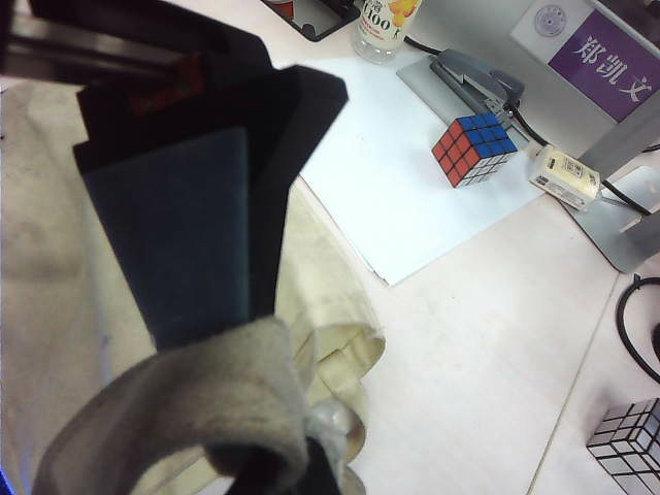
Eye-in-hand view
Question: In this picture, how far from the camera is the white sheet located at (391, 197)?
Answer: About 52.1 centimeters.

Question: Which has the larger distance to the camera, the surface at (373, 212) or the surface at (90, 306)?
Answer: The surface at (373, 212).

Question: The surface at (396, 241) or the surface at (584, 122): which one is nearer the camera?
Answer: The surface at (396, 241).

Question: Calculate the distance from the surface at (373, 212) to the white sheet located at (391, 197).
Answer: About 3.3 centimeters.

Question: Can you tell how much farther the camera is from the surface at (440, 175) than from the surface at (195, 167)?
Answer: About 46.8 centimeters.

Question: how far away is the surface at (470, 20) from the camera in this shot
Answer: About 60.9 centimeters.

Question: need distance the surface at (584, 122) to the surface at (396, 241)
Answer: About 30.9 centimeters.

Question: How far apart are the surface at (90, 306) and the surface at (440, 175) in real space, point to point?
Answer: About 40.0 centimeters.

